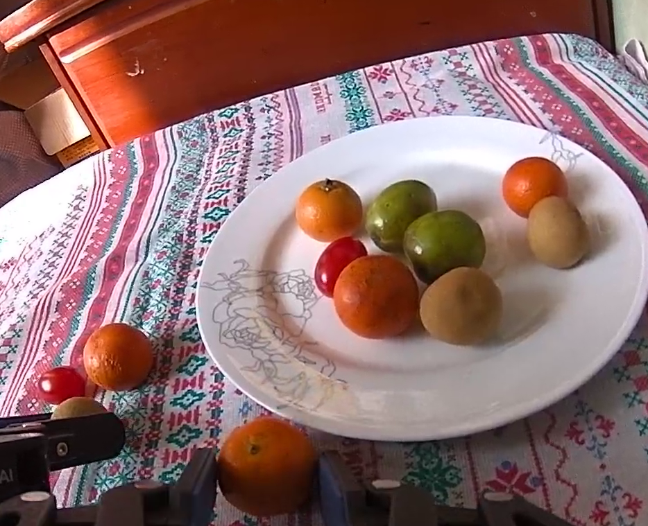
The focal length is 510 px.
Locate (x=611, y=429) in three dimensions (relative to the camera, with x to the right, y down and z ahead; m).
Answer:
(0.095, 0.049, 0.143)

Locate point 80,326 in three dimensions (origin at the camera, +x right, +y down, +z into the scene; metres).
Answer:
(-0.134, 0.032, 0.260)

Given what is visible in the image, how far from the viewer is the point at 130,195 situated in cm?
35.8

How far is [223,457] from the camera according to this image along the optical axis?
13.0 cm

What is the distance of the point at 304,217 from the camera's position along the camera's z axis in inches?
9.34

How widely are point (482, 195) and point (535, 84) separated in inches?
5.22

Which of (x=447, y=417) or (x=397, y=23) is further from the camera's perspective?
(x=397, y=23)

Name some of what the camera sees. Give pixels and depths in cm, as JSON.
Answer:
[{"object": "small mandarin", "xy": [265, 465], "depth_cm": 12.6}, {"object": "white plate", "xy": [617, 305], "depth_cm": 16.3}]

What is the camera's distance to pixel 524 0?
332 millimetres

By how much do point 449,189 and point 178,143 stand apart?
220 mm

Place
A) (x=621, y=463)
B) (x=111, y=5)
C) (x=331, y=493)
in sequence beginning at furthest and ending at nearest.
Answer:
(x=111, y=5) > (x=621, y=463) > (x=331, y=493)

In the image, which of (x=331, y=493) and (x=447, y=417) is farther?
(x=447, y=417)

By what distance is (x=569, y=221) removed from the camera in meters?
0.18

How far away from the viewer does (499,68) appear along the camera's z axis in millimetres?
342

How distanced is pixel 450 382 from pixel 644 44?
31.6cm

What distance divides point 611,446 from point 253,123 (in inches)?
12.45

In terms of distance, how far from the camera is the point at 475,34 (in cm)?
35.5

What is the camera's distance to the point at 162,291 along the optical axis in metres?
0.26
